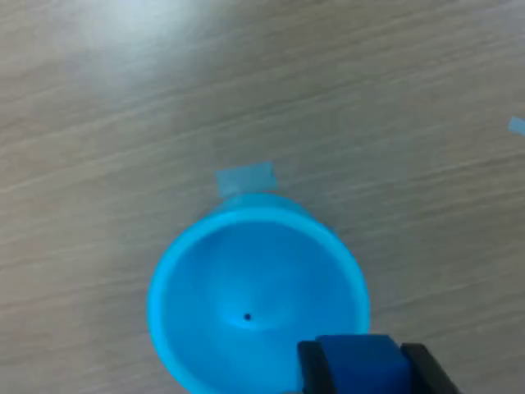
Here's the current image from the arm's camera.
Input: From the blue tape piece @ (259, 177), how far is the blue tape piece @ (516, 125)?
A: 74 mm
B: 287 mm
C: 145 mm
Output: C
